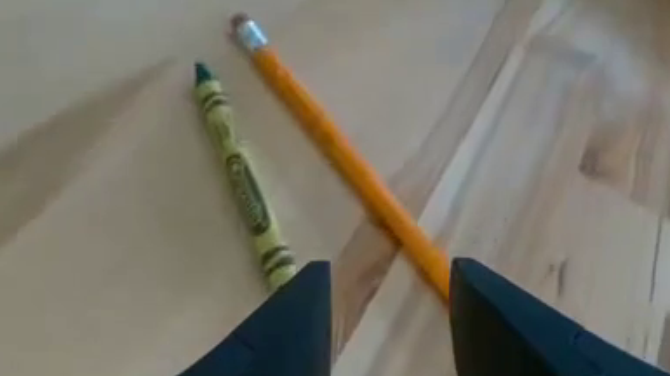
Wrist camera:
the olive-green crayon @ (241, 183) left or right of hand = left
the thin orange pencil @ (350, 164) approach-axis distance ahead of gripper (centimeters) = 8.6
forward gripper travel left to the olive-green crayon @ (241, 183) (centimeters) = 7.0
